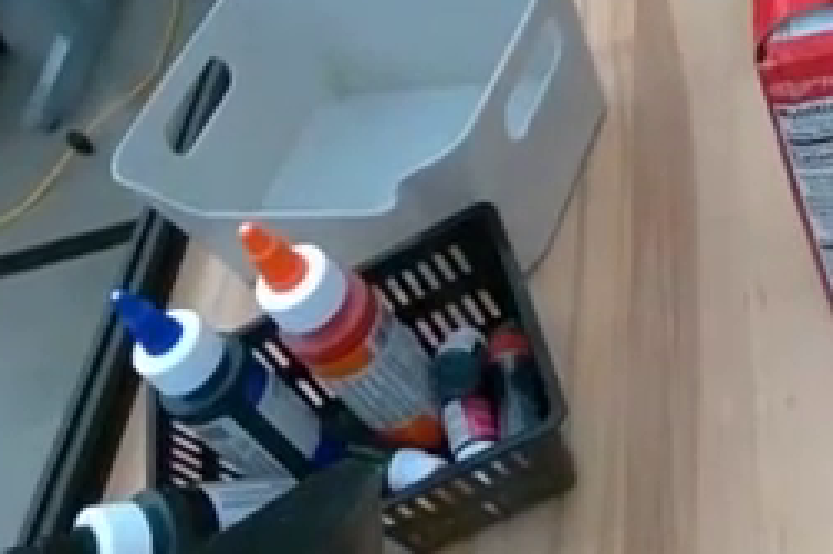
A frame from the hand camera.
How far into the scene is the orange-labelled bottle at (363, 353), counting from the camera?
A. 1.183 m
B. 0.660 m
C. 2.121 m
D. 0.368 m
D
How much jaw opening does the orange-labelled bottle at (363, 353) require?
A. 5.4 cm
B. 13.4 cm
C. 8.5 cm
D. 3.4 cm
D
